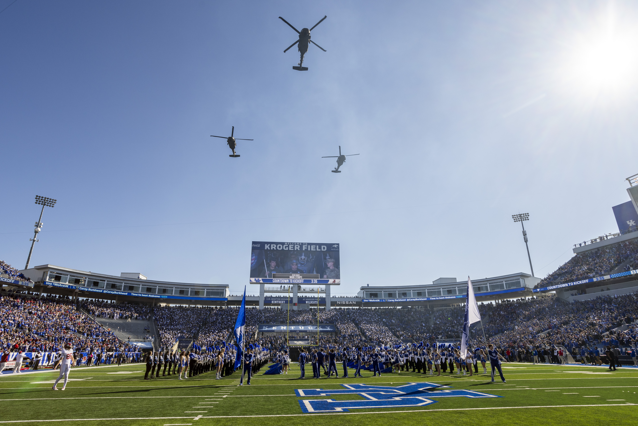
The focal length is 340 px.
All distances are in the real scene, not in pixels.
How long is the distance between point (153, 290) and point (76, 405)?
56480 mm

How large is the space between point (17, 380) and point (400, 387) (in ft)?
57.1

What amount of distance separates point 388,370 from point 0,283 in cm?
4910

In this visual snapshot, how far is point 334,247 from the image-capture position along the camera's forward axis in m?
56.3

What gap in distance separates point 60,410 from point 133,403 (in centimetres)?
171

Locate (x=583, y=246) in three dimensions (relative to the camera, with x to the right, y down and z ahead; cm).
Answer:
(4057, 517, 5188)

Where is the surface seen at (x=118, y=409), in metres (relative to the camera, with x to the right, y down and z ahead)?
(-5.02, 4.93, 8.47)

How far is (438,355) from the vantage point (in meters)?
20.3

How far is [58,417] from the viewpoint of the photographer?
7.38 m

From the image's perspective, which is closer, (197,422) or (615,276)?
(197,422)

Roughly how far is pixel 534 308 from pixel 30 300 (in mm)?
68517

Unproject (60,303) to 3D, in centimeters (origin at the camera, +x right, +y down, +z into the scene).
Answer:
(-3603, 1265, 4703)

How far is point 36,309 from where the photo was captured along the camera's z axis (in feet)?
131

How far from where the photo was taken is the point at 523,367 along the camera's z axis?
24.0 m

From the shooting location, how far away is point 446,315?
60000 millimetres

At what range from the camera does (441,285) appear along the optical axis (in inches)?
2530

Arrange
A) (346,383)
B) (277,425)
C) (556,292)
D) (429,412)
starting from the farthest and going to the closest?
(556,292) → (346,383) → (429,412) → (277,425)

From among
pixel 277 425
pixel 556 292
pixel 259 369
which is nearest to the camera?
pixel 277 425

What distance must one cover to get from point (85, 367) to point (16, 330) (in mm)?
10873

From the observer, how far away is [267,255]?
54312 mm

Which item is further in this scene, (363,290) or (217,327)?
(363,290)

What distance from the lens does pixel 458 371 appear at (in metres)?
19.9

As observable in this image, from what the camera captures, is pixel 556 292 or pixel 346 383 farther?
pixel 556 292
